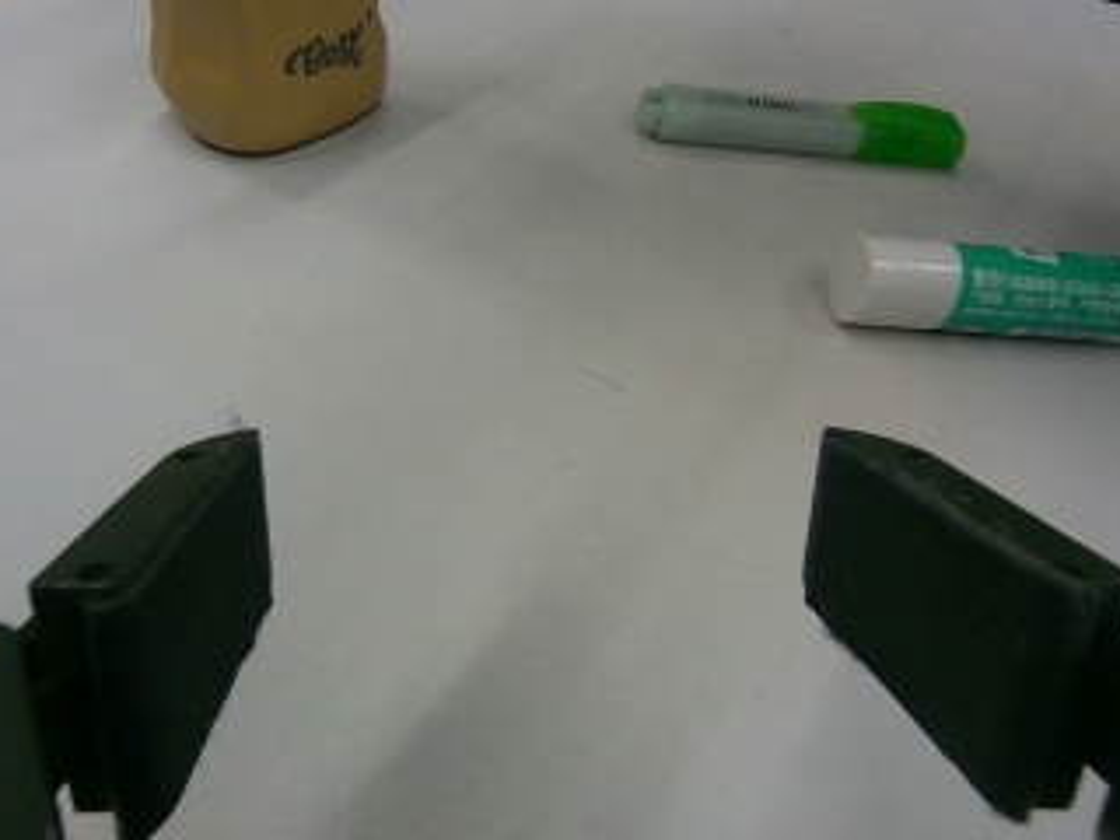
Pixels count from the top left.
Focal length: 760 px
Operator: Planning a pinch grasp on the green highlighter: how wide is it? Reply in plain English.
Robot: I'd say 2.1 cm.
Operator: Figure out whether the green highlighter or the glue stick is nearer the camera. Reply in plain English.
Robot: I'd say the glue stick.
Operator: Quick question, how long is the green highlighter? Reply in plain English.
Robot: 12.3 cm.
Operator: Checking: how far is the cup from my camera right now? Reply in plain English.
Robot: 24.5 cm from the camera.
